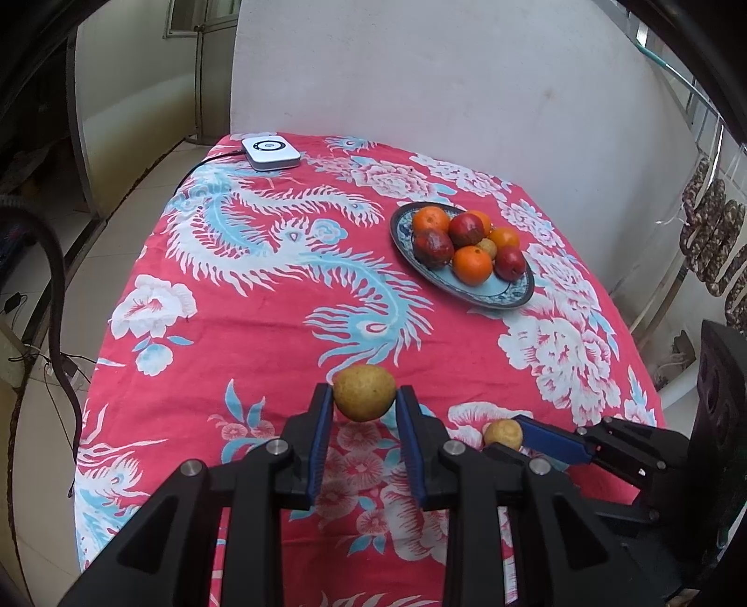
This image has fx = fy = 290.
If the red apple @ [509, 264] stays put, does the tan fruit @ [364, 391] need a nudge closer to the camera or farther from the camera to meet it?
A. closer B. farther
B
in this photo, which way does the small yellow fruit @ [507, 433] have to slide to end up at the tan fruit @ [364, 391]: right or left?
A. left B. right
A
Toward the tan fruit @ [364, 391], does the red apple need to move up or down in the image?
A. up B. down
B
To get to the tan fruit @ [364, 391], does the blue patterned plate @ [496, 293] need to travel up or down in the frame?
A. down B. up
A
